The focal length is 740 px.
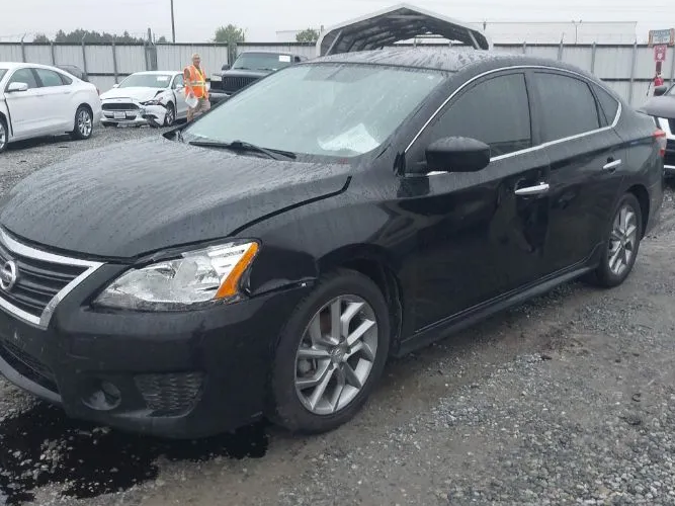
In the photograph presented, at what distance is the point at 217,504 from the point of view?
2.88 meters

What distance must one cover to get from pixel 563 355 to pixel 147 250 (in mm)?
2625

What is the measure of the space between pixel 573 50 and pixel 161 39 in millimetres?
14904

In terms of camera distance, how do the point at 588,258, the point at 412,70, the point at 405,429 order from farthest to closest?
1. the point at 588,258
2. the point at 412,70
3. the point at 405,429

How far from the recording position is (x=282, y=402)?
311 cm

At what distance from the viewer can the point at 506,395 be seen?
3835 mm

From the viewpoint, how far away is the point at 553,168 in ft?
14.5

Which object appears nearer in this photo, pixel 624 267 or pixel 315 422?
pixel 315 422

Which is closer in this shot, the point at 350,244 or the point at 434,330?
the point at 350,244

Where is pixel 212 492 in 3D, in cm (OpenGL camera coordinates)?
(-50, -95, -296)

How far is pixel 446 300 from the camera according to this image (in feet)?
12.6

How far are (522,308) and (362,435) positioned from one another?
2.14 metres

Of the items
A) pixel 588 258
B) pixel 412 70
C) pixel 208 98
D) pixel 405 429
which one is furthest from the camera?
pixel 208 98

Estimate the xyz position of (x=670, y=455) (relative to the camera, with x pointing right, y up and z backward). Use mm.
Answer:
(1475, -898, -3281)

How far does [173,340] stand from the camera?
2.79 meters

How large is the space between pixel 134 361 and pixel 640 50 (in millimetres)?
24902

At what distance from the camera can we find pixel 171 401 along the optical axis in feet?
9.52

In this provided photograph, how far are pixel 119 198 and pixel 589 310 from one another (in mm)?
3372

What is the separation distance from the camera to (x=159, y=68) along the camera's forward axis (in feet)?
86.5

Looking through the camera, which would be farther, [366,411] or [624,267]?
[624,267]

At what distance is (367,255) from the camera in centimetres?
337

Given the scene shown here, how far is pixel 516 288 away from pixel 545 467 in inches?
55.0

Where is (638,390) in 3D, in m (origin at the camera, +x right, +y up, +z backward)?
(1.60, -0.73, -3.93)
